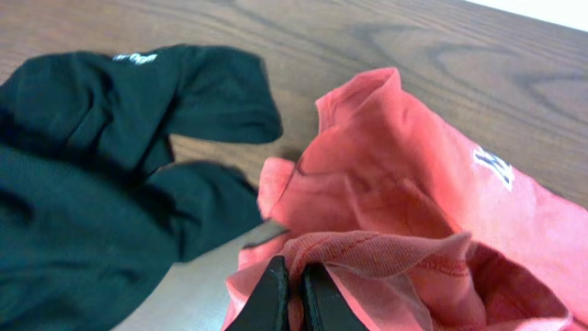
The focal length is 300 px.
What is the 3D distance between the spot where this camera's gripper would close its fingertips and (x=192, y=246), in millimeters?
191

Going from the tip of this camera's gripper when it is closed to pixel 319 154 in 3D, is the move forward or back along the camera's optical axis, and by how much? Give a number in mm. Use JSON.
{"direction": "forward", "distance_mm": 196}

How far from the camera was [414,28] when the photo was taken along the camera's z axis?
0.372m

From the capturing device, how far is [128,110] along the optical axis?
296 mm

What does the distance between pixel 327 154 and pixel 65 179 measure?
8.95 inches

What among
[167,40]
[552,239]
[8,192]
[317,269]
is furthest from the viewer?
[167,40]

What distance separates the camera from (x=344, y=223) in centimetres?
26.6

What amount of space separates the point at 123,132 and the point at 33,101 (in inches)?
4.24

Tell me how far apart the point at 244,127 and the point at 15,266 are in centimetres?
22.4

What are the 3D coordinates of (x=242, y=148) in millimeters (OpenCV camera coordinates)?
(-58, -19, 320)

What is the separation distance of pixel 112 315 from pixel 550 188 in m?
0.446

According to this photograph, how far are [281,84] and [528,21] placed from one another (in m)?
0.326

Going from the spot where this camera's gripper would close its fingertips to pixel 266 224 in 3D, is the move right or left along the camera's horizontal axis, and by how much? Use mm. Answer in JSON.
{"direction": "left", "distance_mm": 28}

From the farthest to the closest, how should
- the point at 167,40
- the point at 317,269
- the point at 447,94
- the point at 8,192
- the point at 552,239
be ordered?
the point at 167,40, the point at 447,94, the point at 552,239, the point at 8,192, the point at 317,269

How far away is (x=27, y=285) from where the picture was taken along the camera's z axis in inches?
10.07

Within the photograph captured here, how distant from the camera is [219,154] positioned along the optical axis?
1.044 feet

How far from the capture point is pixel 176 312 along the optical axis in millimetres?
270

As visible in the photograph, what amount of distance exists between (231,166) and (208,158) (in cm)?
2.7

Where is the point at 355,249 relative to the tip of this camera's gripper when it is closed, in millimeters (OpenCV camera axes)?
(20, -6, 2)

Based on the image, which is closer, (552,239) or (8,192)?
(8,192)

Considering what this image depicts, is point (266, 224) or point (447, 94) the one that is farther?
point (447, 94)

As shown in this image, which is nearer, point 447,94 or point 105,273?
point 105,273

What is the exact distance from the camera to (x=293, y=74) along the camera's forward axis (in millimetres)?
350

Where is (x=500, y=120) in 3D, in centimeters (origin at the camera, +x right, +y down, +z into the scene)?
(22.9, -5.0, 33.2)

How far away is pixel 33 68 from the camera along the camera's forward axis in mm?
316

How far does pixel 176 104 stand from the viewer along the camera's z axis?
30.9 cm

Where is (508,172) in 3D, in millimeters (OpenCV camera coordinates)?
(206, 6, 288)
